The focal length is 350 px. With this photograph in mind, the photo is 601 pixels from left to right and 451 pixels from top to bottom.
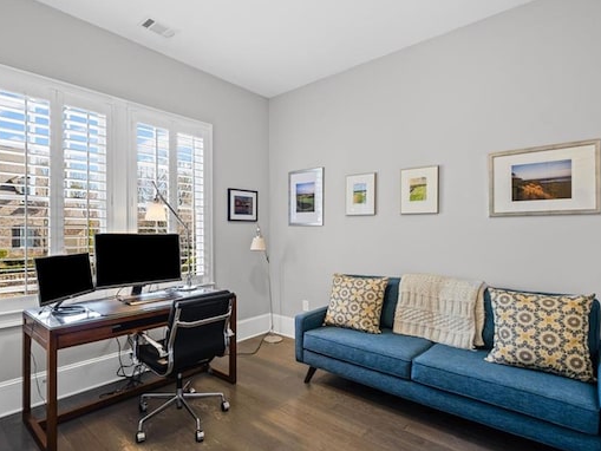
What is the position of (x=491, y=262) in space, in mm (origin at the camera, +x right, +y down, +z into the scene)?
(1543, 305, 2960)

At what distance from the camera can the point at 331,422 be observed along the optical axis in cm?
245

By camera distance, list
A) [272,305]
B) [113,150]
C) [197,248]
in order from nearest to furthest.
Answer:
[113,150] < [197,248] < [272,305]

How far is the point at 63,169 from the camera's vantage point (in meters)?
2.64

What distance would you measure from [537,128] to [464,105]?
0.59 m

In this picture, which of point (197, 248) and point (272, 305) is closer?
point (197, 248)

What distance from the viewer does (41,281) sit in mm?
2141

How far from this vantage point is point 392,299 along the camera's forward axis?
3.23m

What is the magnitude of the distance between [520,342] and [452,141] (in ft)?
5.62

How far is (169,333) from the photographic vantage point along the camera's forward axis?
216cm

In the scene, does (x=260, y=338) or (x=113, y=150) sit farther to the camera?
(x=260, y=338)

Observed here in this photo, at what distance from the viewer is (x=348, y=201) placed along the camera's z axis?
382 centimetres

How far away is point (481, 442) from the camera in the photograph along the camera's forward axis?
2.26m

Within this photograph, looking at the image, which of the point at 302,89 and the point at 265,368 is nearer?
the point at 265,368

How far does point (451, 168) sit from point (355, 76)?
1443 mm

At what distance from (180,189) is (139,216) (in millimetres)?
519

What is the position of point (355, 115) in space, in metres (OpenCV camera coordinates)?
(0.57, -1.17, 3.79)

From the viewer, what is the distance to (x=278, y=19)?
292 centimetres

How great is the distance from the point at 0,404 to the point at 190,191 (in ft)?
7.46

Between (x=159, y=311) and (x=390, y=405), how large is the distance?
1877mm

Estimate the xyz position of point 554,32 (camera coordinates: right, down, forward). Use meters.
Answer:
(1.85, -1.41, 2.73)

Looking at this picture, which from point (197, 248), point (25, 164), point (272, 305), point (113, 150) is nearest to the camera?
point (25, 164)

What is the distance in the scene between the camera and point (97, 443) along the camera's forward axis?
6.93 feet
